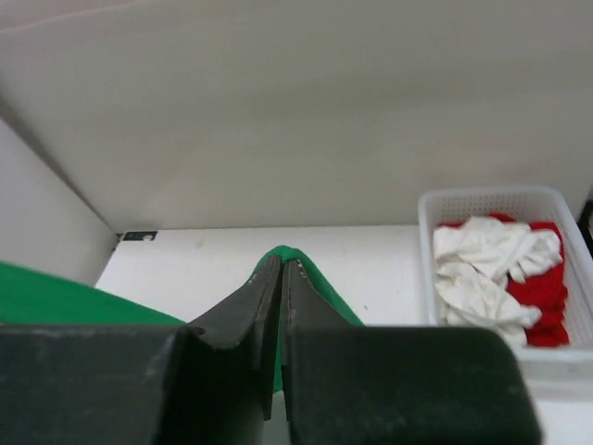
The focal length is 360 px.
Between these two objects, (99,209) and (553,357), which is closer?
(553,357)

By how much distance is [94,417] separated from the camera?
0.099 feet

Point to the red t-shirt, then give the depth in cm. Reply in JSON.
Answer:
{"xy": [542, 297], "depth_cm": 60.1}

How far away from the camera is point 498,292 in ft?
1.965

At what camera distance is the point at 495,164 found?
700 mm

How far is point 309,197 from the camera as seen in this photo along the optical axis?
83.6cm

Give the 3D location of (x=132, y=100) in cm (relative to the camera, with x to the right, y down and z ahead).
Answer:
(-31.8, -24.6, 69.5)

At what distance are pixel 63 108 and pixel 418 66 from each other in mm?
687

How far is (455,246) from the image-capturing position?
687 millimetres

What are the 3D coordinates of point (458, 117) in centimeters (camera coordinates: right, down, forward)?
(28.3, -19.4, 63.2)

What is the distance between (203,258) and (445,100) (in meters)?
0.661

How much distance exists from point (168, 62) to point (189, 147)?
0.184m

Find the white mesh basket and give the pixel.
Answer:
(491, 198)

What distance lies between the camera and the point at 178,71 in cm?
63.4

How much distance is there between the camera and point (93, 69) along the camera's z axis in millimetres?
654

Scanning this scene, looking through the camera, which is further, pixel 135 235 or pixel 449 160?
pixel 135 235

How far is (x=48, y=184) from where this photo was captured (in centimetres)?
85.3

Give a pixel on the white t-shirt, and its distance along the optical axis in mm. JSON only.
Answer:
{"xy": [482, 251], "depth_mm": 668}

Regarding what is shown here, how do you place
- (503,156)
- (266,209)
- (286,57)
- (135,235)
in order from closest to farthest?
(286,57) → (503,156) → (266,209) → (135,235)

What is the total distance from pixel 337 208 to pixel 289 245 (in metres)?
0.152
